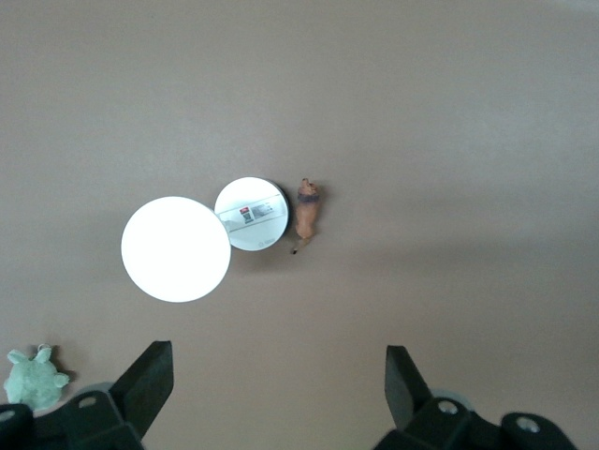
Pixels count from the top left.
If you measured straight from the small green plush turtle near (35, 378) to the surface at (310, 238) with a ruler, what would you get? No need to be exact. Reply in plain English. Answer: It comes to 549 millimetres.
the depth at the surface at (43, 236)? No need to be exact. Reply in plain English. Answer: Somewhere near 633 millimetres.
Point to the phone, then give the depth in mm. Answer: I can't answer that: there isn't a phone in the photo.
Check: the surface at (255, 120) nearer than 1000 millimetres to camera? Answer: Yes
